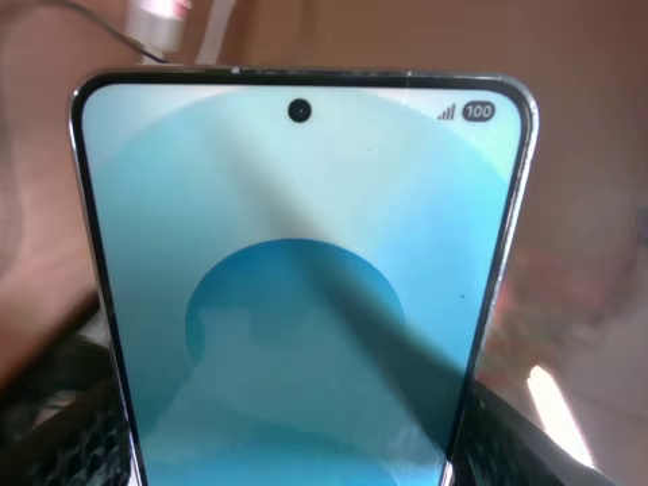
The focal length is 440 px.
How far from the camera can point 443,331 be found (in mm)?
85

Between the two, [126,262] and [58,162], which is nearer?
[126,262]

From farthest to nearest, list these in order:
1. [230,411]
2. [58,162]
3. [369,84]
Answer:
[58,162], [230,411], [369,84]

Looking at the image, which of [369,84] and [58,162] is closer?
[369,84]

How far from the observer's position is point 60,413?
0.07 metres

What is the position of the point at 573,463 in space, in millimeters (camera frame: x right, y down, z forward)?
(35, 31, 63)

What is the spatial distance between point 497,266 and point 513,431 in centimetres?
2.8

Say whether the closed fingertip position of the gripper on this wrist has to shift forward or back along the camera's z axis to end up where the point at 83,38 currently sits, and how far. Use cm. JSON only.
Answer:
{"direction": "forward", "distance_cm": 25.6}

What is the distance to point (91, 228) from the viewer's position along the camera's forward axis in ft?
0.24

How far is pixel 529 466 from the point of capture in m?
0.07

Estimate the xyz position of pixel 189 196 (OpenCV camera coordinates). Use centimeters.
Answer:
(-2.3, -0.8, 7.3)

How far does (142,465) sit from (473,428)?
0.07 m

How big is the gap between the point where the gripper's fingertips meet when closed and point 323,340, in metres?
0.02

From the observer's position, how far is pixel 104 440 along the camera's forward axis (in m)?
0.08

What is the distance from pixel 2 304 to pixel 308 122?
0.43 metres

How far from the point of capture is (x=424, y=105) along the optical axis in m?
0.07

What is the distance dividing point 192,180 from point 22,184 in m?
0.36

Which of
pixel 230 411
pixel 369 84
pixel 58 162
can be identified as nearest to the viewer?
pixel 369 84

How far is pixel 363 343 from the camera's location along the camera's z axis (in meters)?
0.09

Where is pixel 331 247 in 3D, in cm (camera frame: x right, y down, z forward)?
(0.1, 0.1, 7.8)

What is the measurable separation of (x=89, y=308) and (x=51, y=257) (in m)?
0.14

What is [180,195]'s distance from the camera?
0.07 m

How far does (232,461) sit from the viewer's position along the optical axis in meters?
0.10

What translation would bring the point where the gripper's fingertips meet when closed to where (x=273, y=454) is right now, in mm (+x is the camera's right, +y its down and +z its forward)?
(-3, 12, 0)

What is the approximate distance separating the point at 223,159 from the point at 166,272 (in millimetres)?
24

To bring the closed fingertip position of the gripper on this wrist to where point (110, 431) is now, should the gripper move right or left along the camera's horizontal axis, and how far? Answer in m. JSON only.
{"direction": "left", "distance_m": 0.035}

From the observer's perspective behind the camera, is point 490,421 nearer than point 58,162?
Yes
